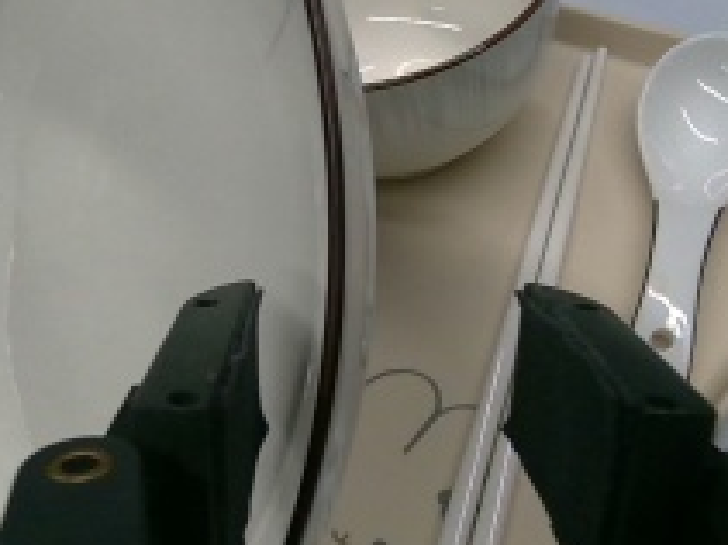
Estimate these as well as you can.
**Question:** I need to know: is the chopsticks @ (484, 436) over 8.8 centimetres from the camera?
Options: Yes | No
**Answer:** Yes

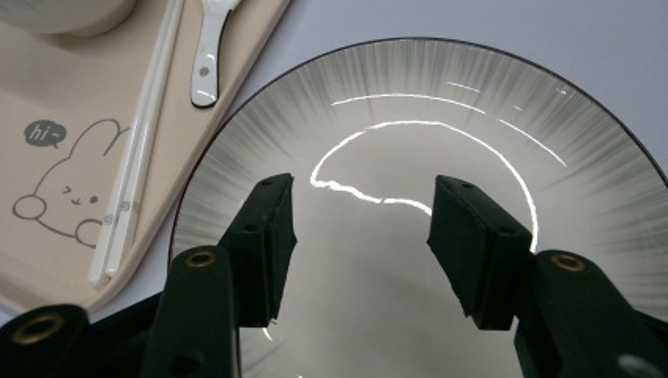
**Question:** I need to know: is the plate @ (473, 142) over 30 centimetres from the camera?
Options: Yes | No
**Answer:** No

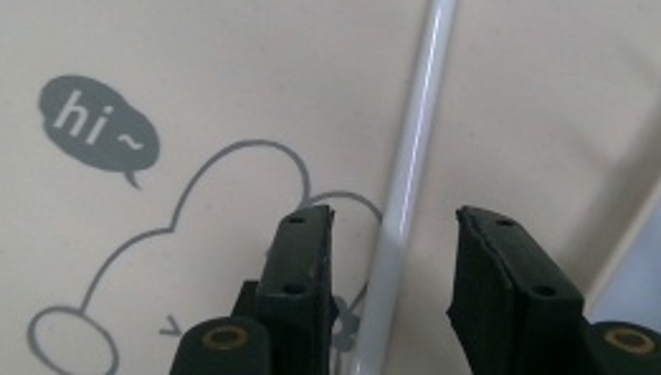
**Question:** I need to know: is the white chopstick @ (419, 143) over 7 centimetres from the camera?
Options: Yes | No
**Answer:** Yes

